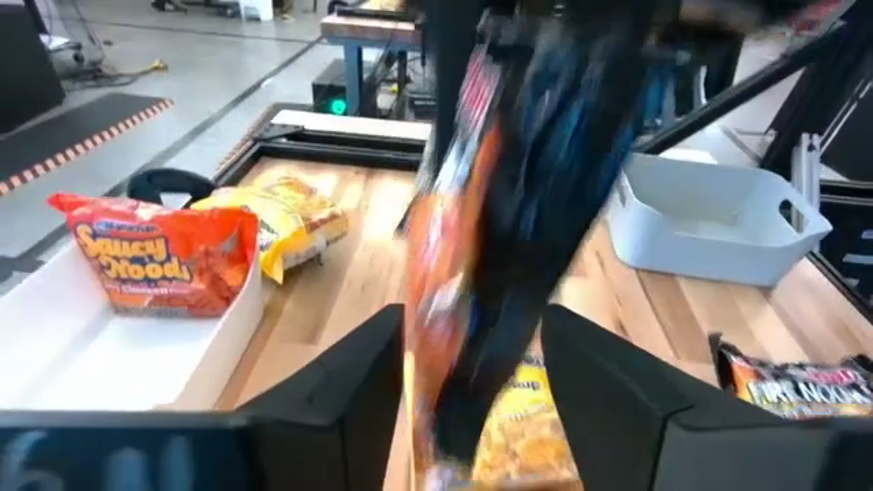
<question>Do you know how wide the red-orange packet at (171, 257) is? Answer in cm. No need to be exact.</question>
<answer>My estimate is 12 centimeters.</answer>
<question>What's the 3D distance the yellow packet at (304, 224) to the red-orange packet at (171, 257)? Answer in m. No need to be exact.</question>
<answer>Somewhere around 0.12 meters.</answer>
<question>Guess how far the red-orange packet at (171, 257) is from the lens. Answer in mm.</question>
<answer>Roughly 340 millimeters from the viewpoint.</answer>
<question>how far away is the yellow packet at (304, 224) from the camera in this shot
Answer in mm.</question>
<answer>Looks like 418 millimeters.</answer>
